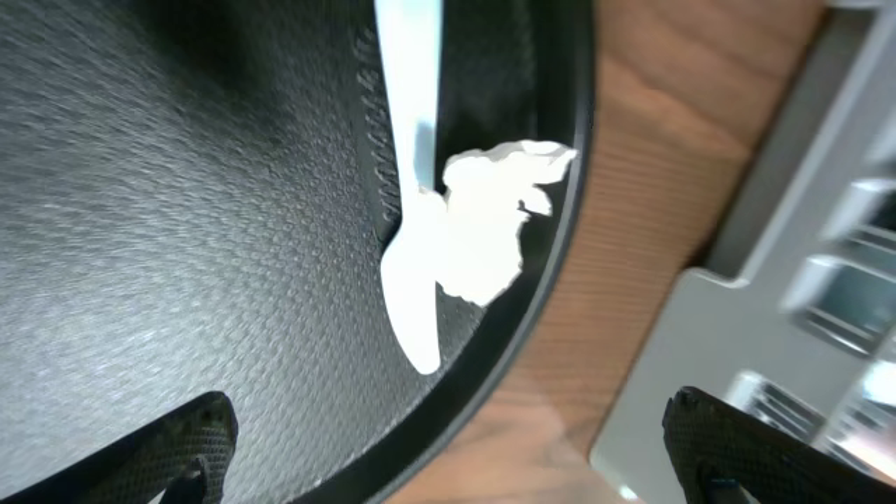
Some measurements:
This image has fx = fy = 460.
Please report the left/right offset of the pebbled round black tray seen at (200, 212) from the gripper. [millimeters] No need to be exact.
left 81 millimeters
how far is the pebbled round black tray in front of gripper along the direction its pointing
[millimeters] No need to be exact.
approximately 68 millimeters
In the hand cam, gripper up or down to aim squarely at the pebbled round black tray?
up
